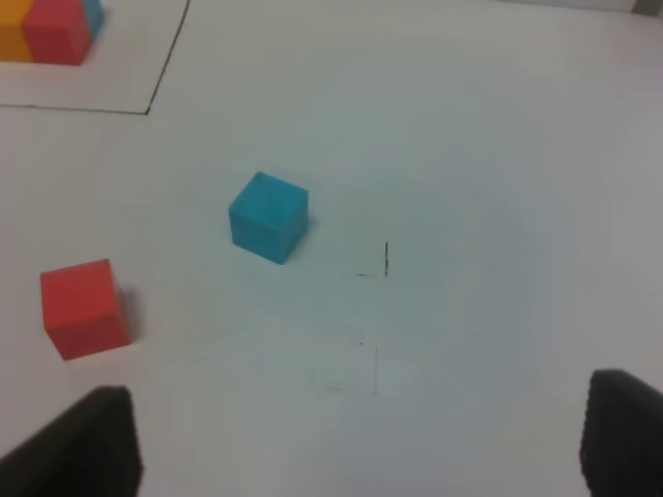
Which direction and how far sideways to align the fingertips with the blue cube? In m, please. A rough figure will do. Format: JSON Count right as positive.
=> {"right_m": -0.04}
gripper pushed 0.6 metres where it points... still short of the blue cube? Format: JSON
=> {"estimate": false}
